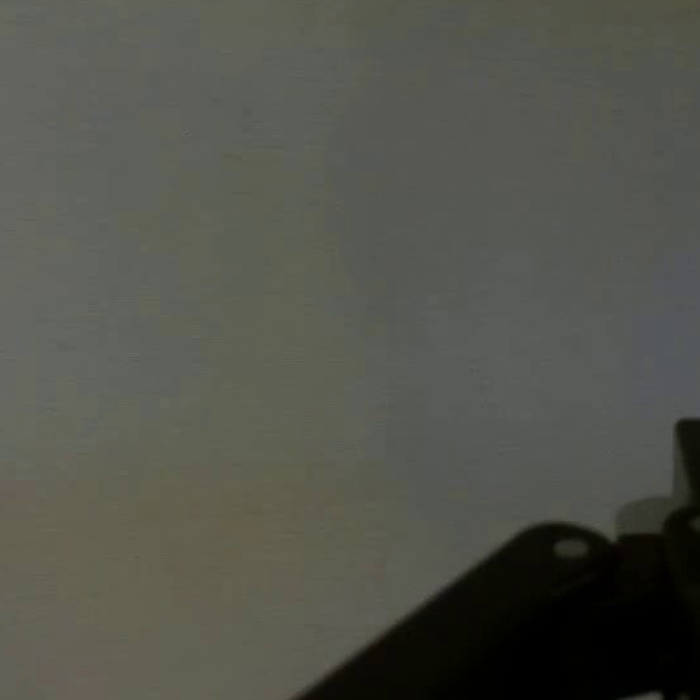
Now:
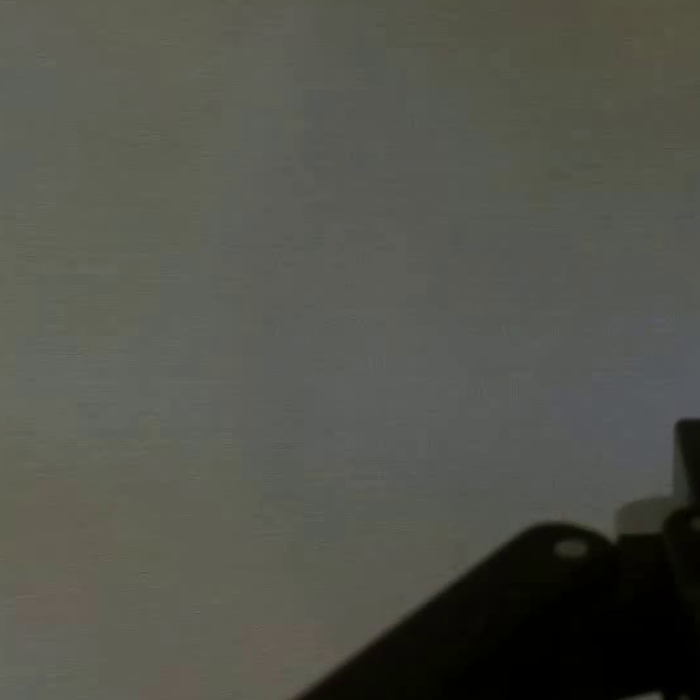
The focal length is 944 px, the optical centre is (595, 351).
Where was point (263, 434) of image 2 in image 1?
[432, 442]
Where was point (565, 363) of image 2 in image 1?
out of view
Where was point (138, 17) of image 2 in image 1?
out of view
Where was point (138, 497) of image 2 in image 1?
[313, 557]
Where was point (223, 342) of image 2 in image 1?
[371, 335]
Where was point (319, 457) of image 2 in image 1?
[499, 457]
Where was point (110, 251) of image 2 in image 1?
[236, 252]
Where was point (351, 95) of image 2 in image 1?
out of view
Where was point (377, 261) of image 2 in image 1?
[520, 182]
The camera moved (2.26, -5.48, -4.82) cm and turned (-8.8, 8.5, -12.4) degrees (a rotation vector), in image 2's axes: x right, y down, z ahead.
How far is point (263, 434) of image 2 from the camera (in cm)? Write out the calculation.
Same point in image 1: (432, 442)
Lens distortion: small
Without the rotation = (432, 442) rotated by (8.8, -8.5, 12.4) degrees = (283, 244)
Disparity in y = 244 − 434 = -190 px
Pixels from centre = 244 − 351 = -107 px
Depth = (focal length × move down − pixels from centre × move ahead) / disparity = (944 × (-5.48) − (-107) × (-4.82)) / (-190) = (-5173.12 − 515.74) / (-190) = -5688.86 / (-190) = 29.9 cm
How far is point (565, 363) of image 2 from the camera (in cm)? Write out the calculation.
Same point in image 1: out of view, so can't triangulate
Depth by eye ≈ 27.1 cm
